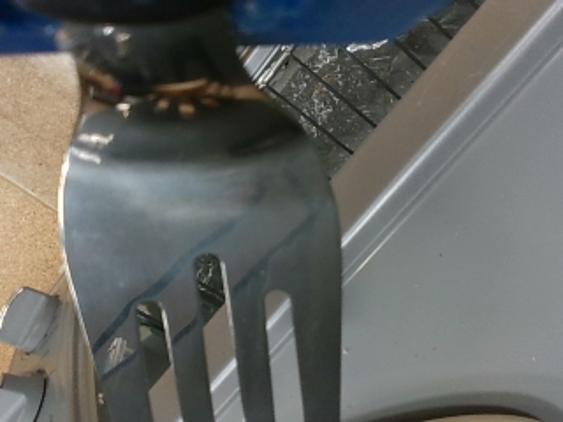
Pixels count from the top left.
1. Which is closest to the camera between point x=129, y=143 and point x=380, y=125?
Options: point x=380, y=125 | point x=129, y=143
point x=129, y=143
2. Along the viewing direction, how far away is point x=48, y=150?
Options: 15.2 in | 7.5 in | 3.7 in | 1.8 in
15.2 in
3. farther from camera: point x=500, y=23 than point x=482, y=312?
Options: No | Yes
No
